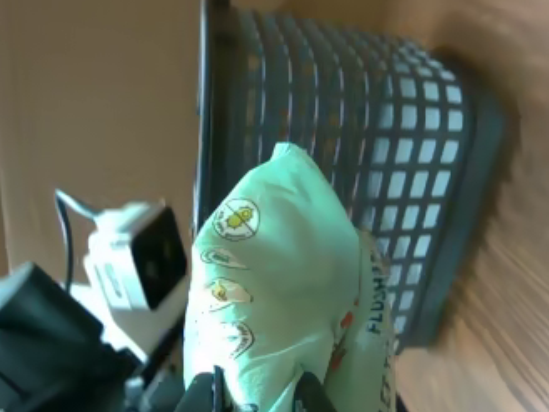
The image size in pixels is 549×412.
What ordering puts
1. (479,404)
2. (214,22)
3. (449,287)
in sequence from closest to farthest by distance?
(214,22) → (479,404) → (449,287)

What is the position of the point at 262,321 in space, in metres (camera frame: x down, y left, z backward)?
(0.022, 0.002, -0.106)

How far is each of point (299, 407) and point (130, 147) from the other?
842 millimetres

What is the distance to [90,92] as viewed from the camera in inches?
32.97

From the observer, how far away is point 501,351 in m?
0.495

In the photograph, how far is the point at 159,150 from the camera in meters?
0.883

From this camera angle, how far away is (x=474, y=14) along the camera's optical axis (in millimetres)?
556

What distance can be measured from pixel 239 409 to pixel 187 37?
79.0 cm

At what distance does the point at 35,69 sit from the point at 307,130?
56.0cm

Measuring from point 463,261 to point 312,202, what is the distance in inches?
18.86

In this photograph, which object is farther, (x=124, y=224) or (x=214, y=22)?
(x=214, y=22)

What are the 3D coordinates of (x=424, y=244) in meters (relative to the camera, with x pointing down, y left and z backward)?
(0.038, -0.149, -0.543)

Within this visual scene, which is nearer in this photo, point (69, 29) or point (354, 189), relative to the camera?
point (354, 189)

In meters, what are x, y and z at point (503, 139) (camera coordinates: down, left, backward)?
(-0.061, -0.208, -0.498)

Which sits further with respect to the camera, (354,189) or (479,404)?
(479,404)

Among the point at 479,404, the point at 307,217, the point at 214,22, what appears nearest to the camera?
the point at 307,217

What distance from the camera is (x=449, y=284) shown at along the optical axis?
585 mm

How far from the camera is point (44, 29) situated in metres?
0.798

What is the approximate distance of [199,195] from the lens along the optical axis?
0.443m

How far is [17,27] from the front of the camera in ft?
2.605

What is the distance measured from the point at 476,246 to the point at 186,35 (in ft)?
1.721

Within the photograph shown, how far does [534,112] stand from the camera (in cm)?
45.5
